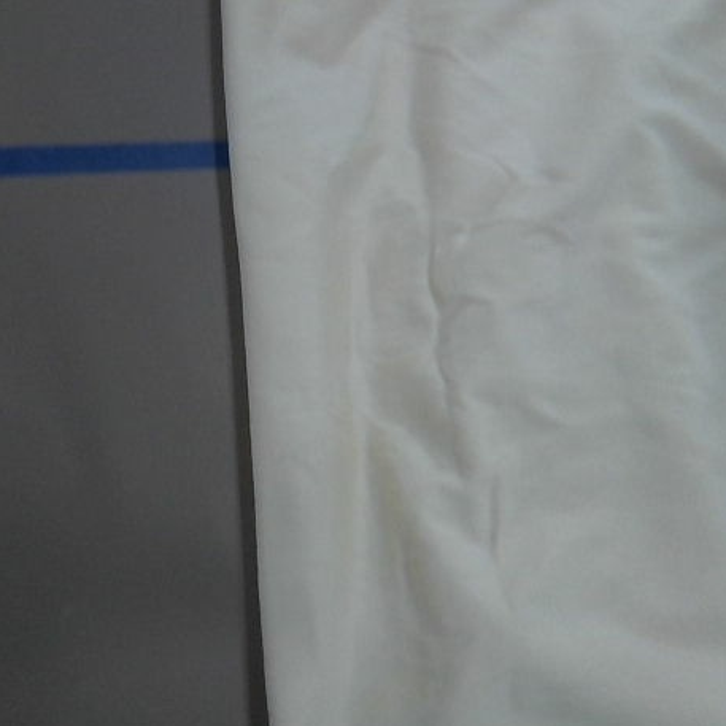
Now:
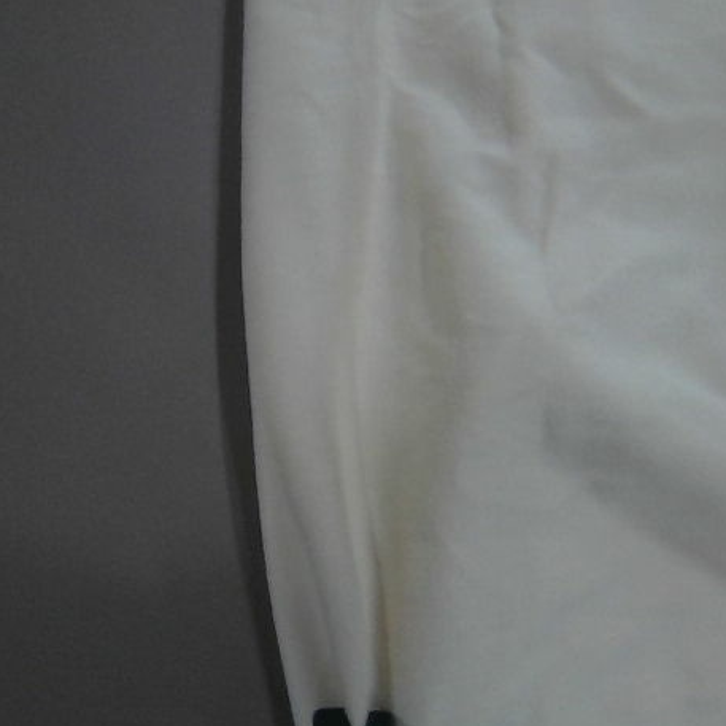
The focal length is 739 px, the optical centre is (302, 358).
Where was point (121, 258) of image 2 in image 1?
[177, 608]
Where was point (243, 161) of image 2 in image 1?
[261, 511]
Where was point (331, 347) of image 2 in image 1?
[345, 658]
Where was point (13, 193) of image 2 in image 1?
[90, 571]
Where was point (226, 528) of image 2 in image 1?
out of view
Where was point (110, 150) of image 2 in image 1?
[160, 522]
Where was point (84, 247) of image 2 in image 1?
[148, 605]
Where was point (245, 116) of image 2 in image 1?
[259, 474]
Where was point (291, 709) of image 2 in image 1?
out of view
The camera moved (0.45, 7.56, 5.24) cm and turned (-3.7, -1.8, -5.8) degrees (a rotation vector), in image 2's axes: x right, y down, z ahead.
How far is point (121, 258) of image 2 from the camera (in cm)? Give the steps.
Same point in image 1: (177, 608)
Lens distortion: small
With the camera's turn undone = (177, 608) rotated by (3.7, 1.8, 5.8) degrees = (181, 543)
Shift in y = 543 - 258 = 285 px
Pixels from centre = 543 - 358 = 185 px
Depth = (focal length * move down - pixels from centre * move ahead) / shift = (739 * 7.56 - 185 * 5.24) / 285 = (5586.84 - 969.4) / 285 = 4617.44 / 285 = 16.2 cm
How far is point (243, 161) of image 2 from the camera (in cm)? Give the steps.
Same point in image 1: (261, 511)
Lens distortion: small
With the camera's turn undone = (261, 511) rotated by (3.7, 1.8, 5.8) degrees = (272, 458)
Shift in y = 458 - 161 = 297 px
Pixels from centre = 458 - 358 = 100 px
Depth = (focal length * move down - pixels from centre * move ahead) / shift = (739 * 7.56 - 100 * 5.24) / 297 = (5586.84 - 524) / 297 = 5062.84 / 297 = 17.0 cm
